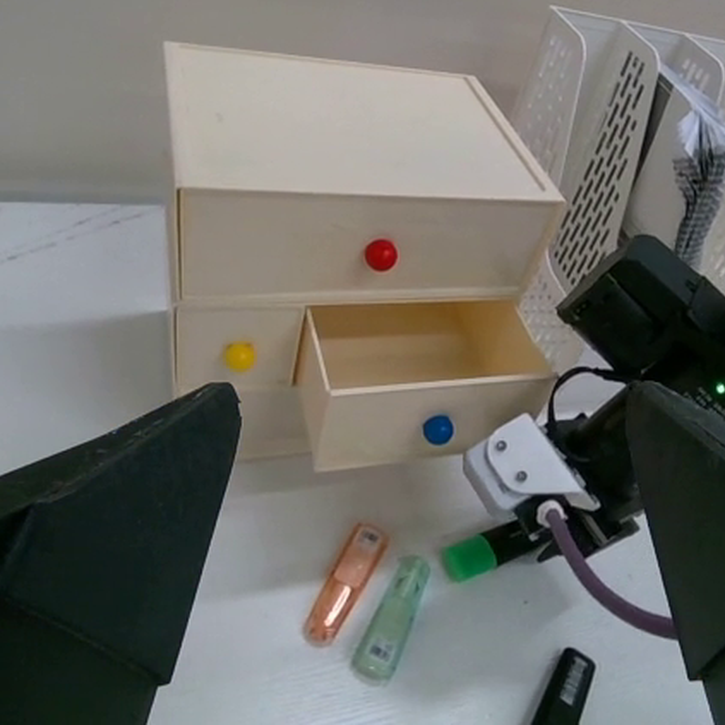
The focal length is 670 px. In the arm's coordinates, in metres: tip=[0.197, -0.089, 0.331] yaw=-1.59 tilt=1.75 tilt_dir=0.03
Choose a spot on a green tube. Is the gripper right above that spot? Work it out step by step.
Green tube: at (377, 655)
Spot straight below the gripper: below the image
Offset right in the image ≈ 0.040 m
Offset up in the image ≈ 0.078 m
Image right, in the arm's axes = (cos(yaw), sin(yaw)) = (cos(-1.59), sin(-1.59)) = (-0.019, -1.000)
Image up, in the arm's axes = (-sin(yaw), cos(yaw)) = (1.000, -0.019)
Move = offset right × image right + offset up × image up = 0.040 × (-0.019, -1.000) + 0.078 × (1.000, -0.019) = (0.077, -0.041) m
Target = tip + move = (0.197, -0.089) + (0.077, -0.041) = (0.274, -0.130) m
Distance to move = √(0.077² + (-0.041)²) = 0.087 m
Lined up (within 0.02 m)? 0.087 ≥ 0.02, so no
